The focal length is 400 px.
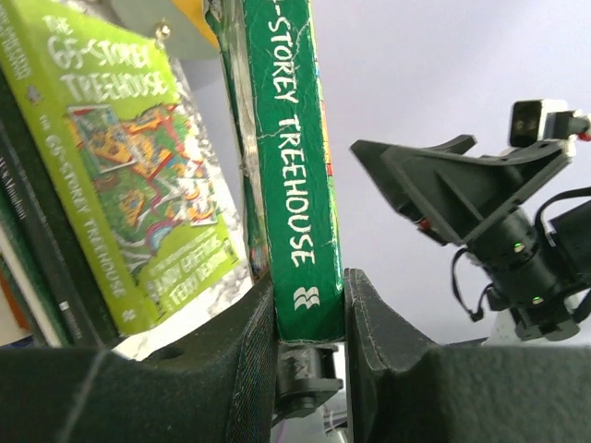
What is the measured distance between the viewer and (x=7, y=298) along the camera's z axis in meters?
0.251

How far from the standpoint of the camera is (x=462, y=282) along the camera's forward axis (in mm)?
713

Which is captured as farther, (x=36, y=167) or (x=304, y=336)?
(x=36, y=167)

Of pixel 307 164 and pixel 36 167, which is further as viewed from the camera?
pixel 36 167

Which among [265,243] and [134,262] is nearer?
[265,243]

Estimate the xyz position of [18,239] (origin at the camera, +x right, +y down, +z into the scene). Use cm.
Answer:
(-14.4, 1.0, 22.3)

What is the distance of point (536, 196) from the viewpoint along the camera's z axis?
676 millimetres

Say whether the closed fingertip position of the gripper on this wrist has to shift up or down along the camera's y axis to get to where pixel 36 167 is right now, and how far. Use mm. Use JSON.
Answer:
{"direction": "up", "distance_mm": 49}

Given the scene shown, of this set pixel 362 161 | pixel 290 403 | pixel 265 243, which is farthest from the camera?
pixel 290 403

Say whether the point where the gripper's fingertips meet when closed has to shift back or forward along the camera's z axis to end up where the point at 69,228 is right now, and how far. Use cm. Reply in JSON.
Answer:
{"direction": "forward", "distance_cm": 8.4}

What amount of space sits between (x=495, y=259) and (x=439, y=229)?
0.093 meters

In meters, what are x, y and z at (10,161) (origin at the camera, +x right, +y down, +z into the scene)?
(-0.146, -0.030, 0.219)

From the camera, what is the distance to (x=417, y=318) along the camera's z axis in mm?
778

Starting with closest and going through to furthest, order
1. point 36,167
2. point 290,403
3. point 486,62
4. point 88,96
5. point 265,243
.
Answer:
1. point 265,243
2. point 36,167
3. point 88,96
4. point 290,403
5. point 486,62

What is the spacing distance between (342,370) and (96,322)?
342mm

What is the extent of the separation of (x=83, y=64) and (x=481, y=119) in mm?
632

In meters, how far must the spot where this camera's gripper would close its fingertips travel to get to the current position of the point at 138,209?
0.153

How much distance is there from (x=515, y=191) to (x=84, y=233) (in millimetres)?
271

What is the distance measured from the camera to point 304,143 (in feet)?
0.412

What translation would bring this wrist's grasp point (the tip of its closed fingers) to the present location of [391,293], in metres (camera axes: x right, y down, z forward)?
(0.184, 0.124, 0.633)

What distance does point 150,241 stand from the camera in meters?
0.259

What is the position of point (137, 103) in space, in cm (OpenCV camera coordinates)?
(-11.0, -8.2, 29.1)

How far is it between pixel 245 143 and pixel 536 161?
8.43 inches

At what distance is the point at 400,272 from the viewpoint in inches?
30.29

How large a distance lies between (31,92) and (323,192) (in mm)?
187

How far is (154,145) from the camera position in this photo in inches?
11.70

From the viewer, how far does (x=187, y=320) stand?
0.518 m
